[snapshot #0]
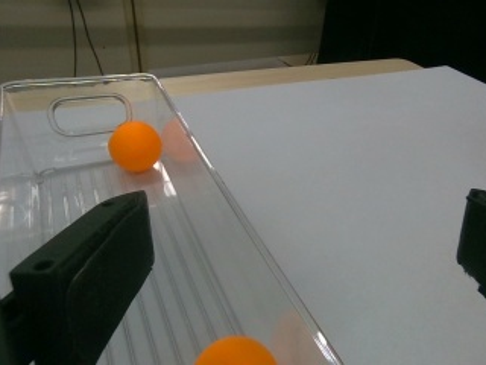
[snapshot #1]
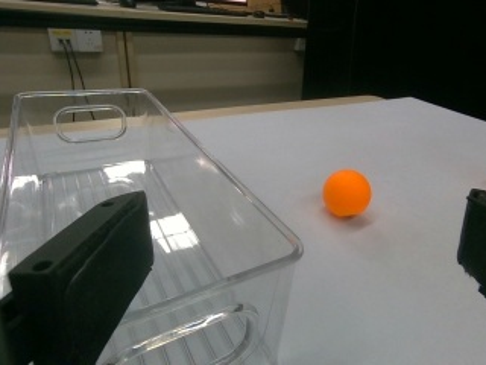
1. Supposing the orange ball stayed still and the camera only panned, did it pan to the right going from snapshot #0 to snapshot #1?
No
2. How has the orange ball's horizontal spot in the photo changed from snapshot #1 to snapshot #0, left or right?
Left
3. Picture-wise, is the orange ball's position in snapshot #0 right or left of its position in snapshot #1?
Left
